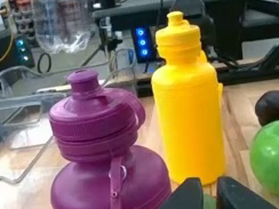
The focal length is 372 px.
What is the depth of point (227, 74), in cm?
75.8
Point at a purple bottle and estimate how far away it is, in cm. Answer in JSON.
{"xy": [106, 174], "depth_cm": 20.0}
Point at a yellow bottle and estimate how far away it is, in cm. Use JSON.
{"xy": [188, 98], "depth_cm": 38.9}
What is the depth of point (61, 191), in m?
0.20
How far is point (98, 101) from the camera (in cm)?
19.3
